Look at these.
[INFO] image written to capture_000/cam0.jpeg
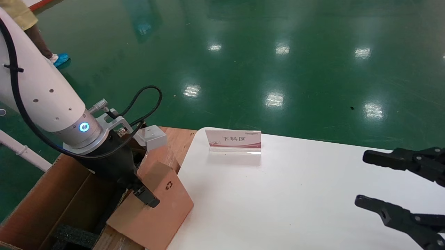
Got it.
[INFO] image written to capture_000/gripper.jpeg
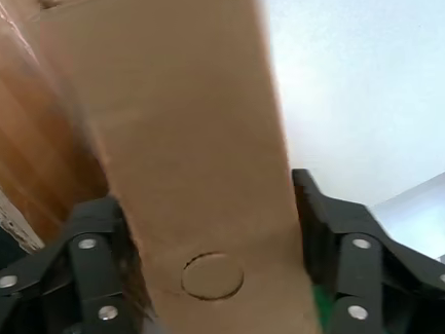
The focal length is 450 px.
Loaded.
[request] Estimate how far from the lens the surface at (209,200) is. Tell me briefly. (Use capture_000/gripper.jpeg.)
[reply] 131mm, roughly.
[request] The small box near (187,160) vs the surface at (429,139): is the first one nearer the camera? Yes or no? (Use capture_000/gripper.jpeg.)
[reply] yes
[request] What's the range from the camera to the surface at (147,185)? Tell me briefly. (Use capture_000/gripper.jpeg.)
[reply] 127mm, roughly.
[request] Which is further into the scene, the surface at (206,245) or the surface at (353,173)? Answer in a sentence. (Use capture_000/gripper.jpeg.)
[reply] The surface at (353,173) is deeper.
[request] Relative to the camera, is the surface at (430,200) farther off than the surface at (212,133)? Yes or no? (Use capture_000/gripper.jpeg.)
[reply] yes
